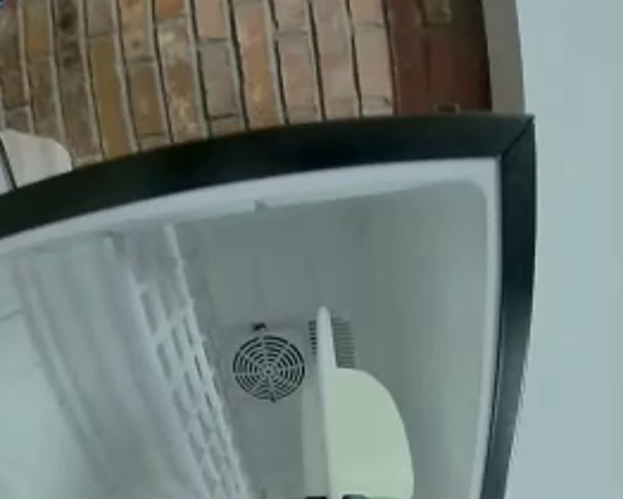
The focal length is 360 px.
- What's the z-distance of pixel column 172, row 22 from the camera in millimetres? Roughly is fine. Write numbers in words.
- Five hundred twenty-nine millimetres.
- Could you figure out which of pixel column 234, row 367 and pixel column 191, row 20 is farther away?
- Pixel column 191, row 20.
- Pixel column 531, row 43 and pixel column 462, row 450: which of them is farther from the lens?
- Pixel column 531, row 43.
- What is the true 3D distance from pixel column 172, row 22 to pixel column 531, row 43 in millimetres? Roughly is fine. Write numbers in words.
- Five hundred fourteen millimetres.
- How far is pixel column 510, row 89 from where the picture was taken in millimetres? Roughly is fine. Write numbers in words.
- Four hundred forty-seven millimetres.
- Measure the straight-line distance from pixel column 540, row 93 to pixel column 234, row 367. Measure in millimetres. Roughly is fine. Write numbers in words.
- Five hundred thirteen millimetres.
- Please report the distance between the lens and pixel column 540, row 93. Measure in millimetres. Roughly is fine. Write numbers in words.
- Four hundred nineteen millimetres.
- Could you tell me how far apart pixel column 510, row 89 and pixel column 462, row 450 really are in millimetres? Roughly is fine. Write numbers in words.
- Four hundred sixty-five millimetres.
